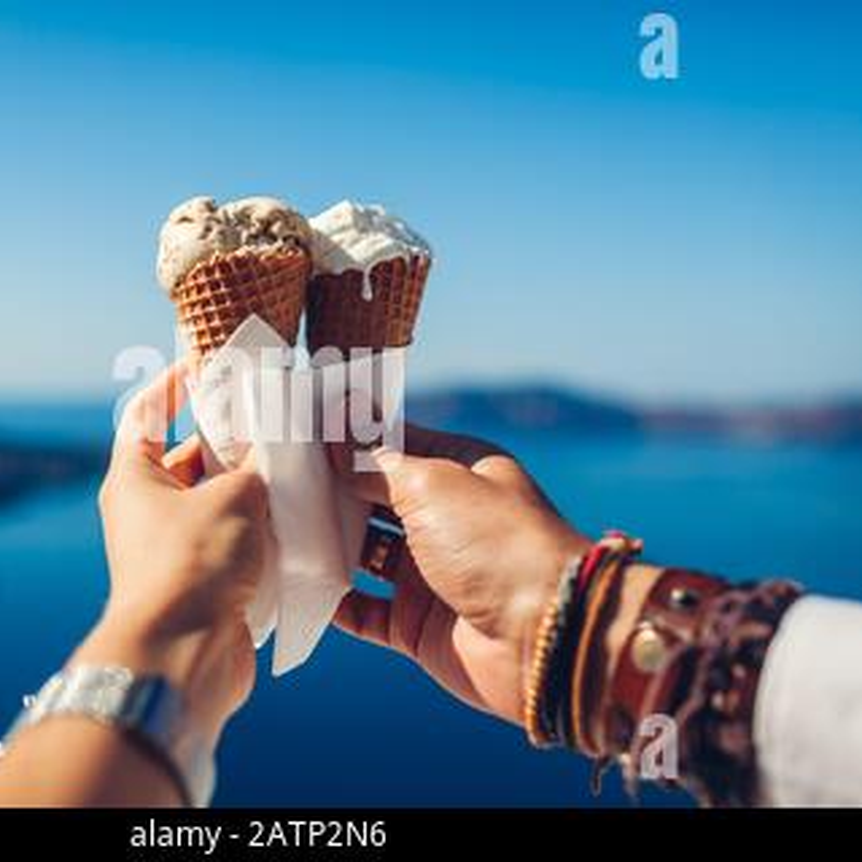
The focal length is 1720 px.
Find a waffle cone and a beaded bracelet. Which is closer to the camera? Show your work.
Waffle cone: at (241, 294), depth ≈ 70.5 cm
Beaded bracelet: at (596, 628), depth ≈ 60.8 cm
Depths: 60.8 < 70.5
Answer: beaded bracelet
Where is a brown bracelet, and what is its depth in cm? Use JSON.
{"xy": [728, 693], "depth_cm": 56.3}
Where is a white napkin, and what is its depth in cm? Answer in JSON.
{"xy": [292, 472], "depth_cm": 70.3}
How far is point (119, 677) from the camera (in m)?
0.533
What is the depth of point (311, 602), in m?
0.712
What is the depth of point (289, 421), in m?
0.707
